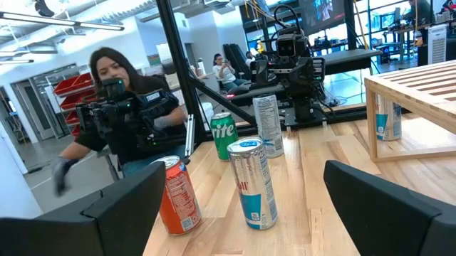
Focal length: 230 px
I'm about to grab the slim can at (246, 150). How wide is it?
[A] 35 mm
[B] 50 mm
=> B
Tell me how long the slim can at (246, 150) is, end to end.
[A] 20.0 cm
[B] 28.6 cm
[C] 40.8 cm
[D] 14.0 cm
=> D
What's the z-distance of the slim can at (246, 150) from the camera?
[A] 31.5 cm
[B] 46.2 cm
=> A
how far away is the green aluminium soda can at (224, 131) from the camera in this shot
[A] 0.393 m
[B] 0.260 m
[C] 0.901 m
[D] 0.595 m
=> D
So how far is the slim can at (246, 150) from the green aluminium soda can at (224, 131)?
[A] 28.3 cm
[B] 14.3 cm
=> A
